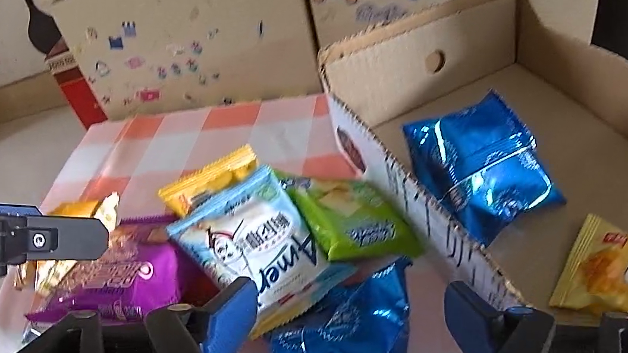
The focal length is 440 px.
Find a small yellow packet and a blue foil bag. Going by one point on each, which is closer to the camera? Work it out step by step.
Small yellow packet: pixel (625, 273), depth ≈ 20.6 cm
Blue foil bag: pixel (483, 166), depth ≈ 23.6 cm
Depths: 20.6 < 23.6
Closer to the camera: small yellow packet
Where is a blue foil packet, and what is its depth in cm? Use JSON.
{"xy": [358, 350], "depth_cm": 17.9}
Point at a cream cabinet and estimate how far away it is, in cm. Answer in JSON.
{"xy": [221, 17], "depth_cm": 36.5}
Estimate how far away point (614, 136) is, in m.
0.30
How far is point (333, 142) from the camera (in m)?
0.36
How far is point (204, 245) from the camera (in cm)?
22.6
